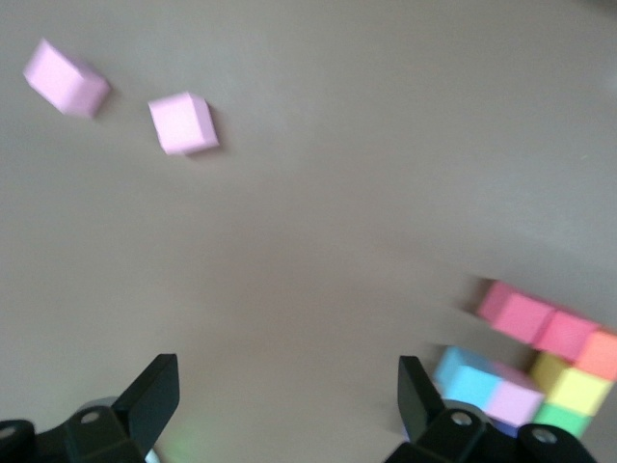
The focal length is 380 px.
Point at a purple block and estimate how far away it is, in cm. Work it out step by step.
Location: (517, 399)
Endpoints: (500, 420), (522, 373)
Apparent size = sqrt((522 - 500)^2 + (420 - 373)^2) = 52 px
Physical size: about 8.1 cm
Depth = focal length * physical size / apparent size = 380 * 8.1 / 52 = 59.2 cm
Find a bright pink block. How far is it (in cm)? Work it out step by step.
Location: (513, 313)
Endpoints: (505, 333), (523, 293)
Apparent size = sqrt((523 - 505)^2 + (333 - 293)^2) = 44 px
Physical size: about 6.1 cm
Depth = focal length * physical size / apparent size = 380 * 6.1 / 44 = 52.7 cm
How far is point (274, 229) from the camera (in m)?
0.588
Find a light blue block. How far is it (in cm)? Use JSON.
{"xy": [468, 378], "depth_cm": 54.0}
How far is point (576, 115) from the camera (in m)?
0.515
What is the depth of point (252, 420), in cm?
65.9
